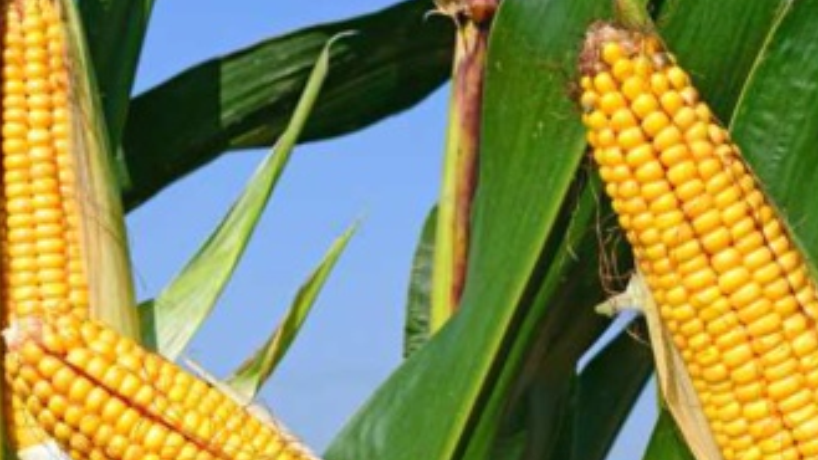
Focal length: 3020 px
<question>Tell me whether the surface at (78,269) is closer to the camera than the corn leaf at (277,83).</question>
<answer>Yes.</answer>
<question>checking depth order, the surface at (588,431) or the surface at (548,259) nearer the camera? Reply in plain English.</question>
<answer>When the surface at (588,431) and the surface at (548,259) are compared by distance to the camera, the closer is the surface at (548,259).</answer>
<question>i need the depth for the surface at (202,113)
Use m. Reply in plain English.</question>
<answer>The surface at (202,113) lies at roughly 0.986 m from the camera.</answer>
